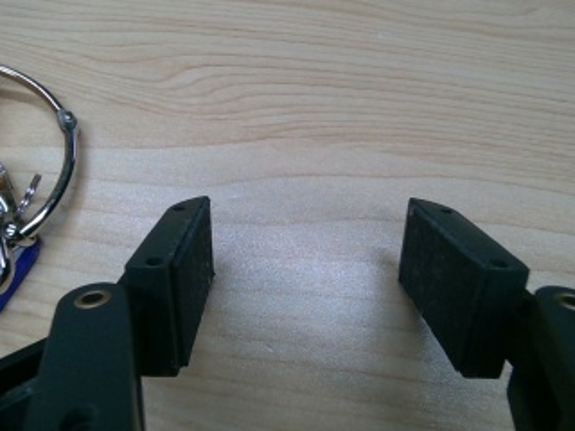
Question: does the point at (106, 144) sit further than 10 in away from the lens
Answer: No.

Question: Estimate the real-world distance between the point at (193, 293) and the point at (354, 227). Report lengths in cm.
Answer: 5.7 cm.

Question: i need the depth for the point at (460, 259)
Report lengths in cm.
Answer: 7.3 cm.

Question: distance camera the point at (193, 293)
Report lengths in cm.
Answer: 7.7 cm.

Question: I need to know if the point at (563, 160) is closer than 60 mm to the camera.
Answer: No.

